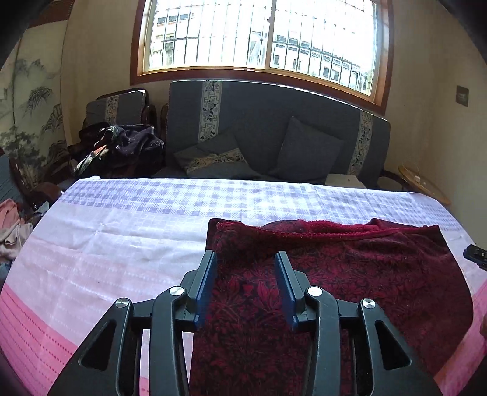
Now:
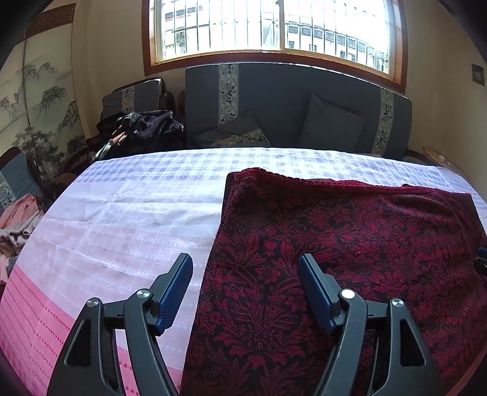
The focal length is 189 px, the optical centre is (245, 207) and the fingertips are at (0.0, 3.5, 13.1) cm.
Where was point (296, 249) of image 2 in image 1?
[270, 288]
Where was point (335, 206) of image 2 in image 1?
[302, 254]
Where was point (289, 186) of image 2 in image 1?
[264, 238]
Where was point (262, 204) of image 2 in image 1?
[241, 254]
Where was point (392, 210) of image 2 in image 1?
[354, 255]
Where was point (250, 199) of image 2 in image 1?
[232, 251]
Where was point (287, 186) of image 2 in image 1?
[262, 239]
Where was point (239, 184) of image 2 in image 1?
[222, 236]
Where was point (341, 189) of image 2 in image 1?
[309, 239]
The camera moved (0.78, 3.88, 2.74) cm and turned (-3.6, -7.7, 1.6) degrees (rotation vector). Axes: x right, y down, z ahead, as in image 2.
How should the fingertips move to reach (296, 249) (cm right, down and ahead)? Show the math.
Match in image 1: (270, 288)
Lens distortion: too large to triangulate
Estimated depth: about 12.9 cm
Right of the camera: about 3.7 cm
Down from the camera: about 3.0 cm
Offset = (right, down, depth) - fingertips = (3.7, 3.0, 12.9) - (0.0, 3.5, 13.1) = (3.7, -0.5, -0.2) cm
Between the fingers? maybe
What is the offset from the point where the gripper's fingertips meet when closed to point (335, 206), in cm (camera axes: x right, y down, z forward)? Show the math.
Match in image 1: (302, 254)
Lens distortion: too large to triangulate
Estimated depth: about 15.3 cm
Right of the camera: about 8.0 cm
Down from the camera: about 0.0 cm
Offset = (right, down, depth) - fingertips = (8.0, 0.0, 15.3) - (0.0, 3.5, 13.1) = (8.0, -3.5, 2.2) cm
Between the fingers? no
